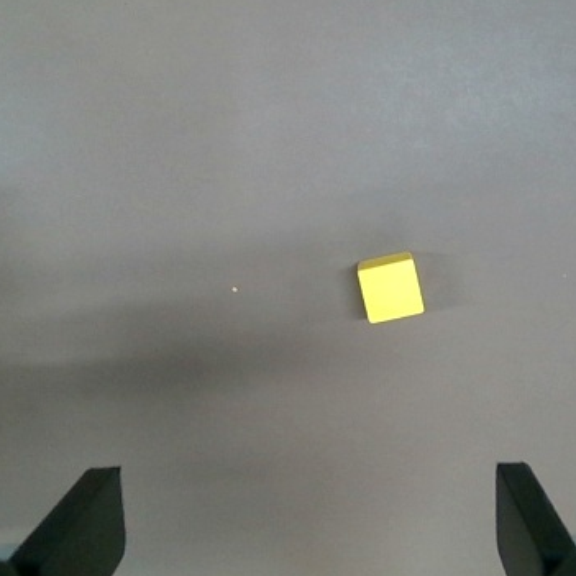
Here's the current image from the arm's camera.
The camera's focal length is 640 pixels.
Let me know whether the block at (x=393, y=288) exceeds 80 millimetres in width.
no

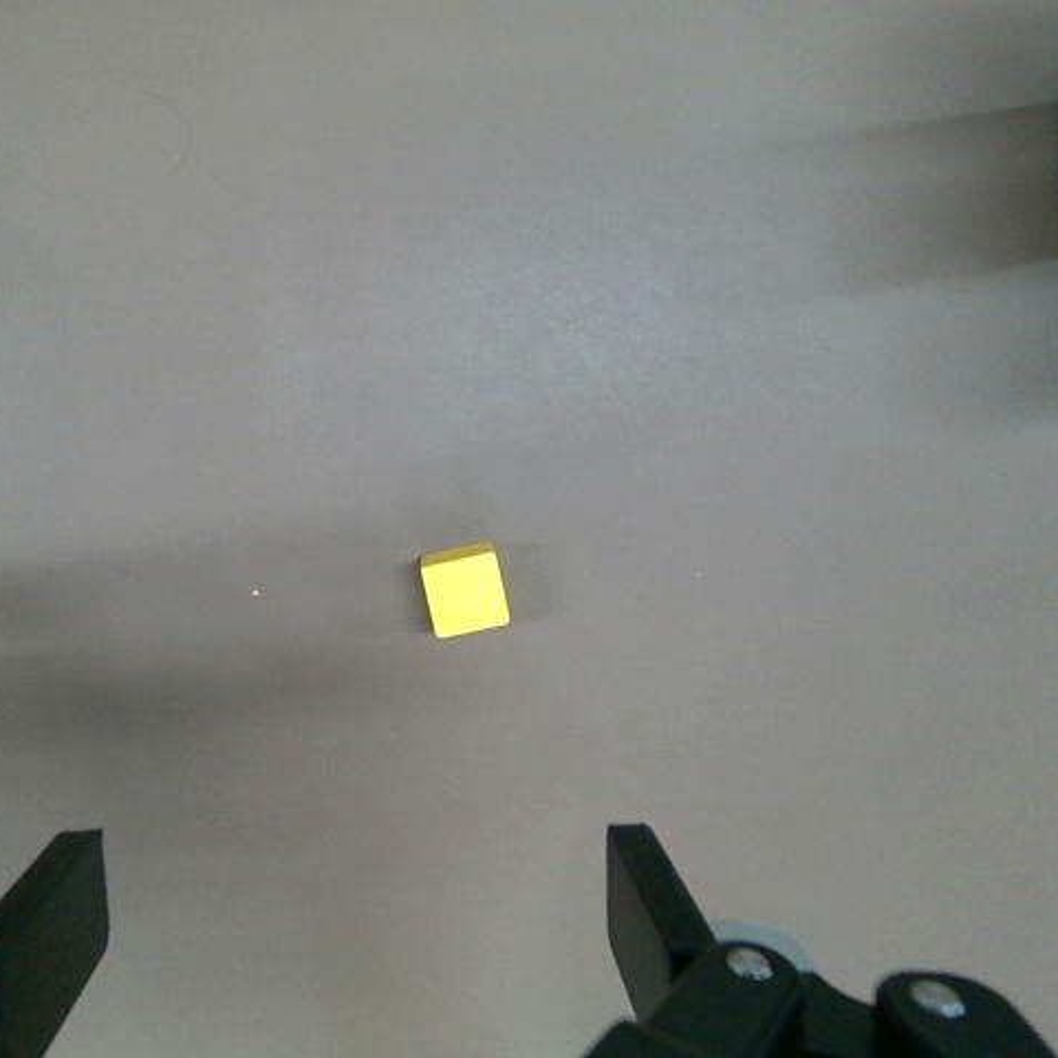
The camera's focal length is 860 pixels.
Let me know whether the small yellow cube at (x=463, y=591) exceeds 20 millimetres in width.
yes

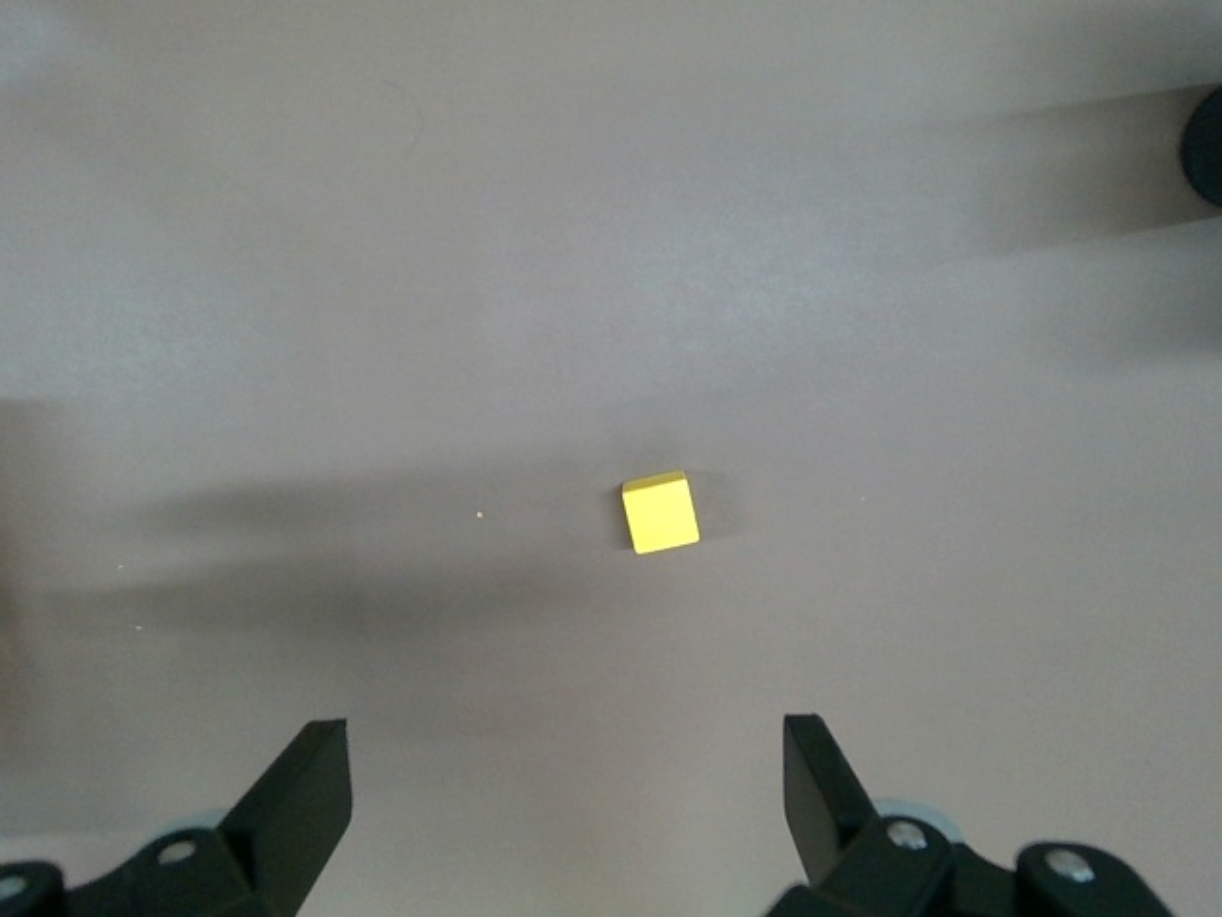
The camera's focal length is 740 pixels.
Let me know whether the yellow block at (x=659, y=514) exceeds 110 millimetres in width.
no

